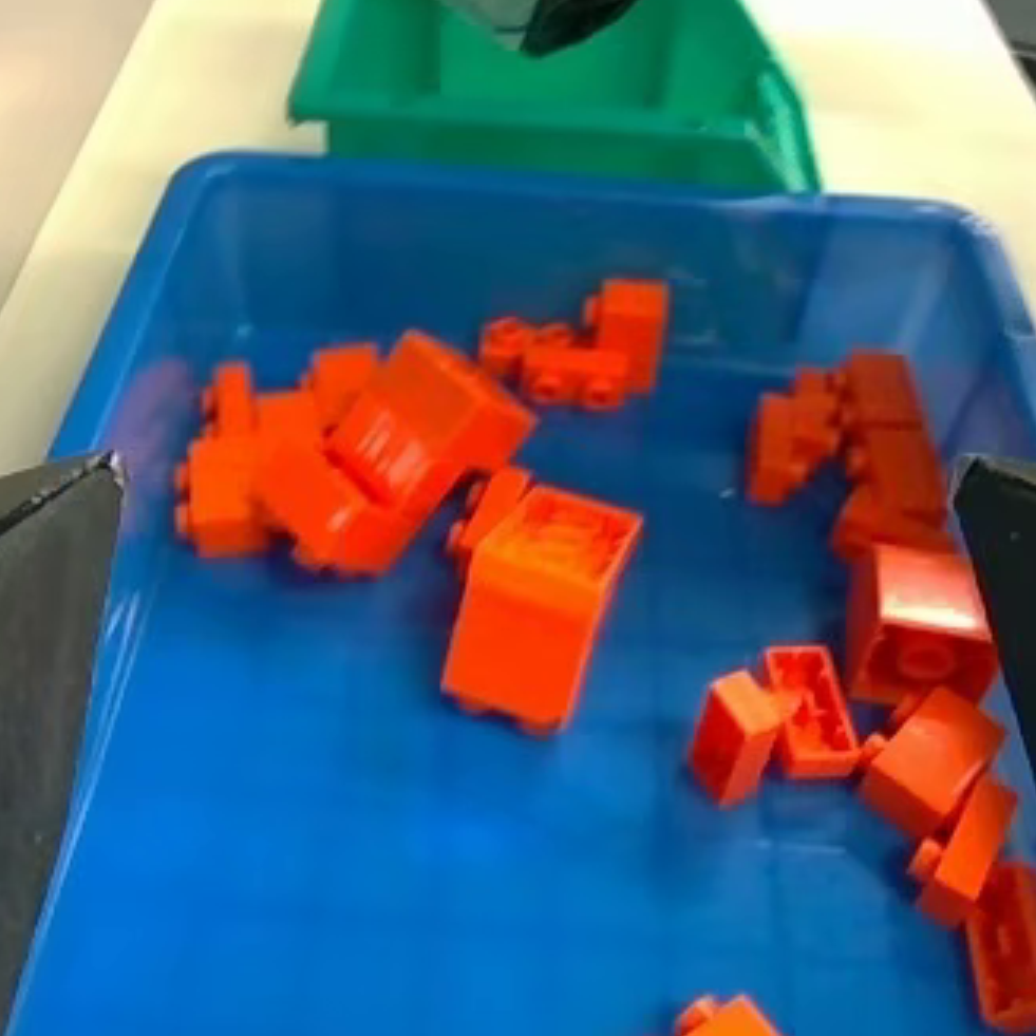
Question: Let me know whether the orange block at (549, 565) exceeds 6 centimeters in width.
A: Yes
B: No
Answer: B

Question: How long is the orange block at (549, 565), as best you can tell?
A: 11.5 centimeters
B: 5.6 centimeters
Answer: B

Question: How far away from the viewer does the orange block at (549, 565) sit?
A: 47.5 centimeters
B: 9.7 centimeters
C: 28.0 centimeters
D: 16.5 centimeters
Answer: C

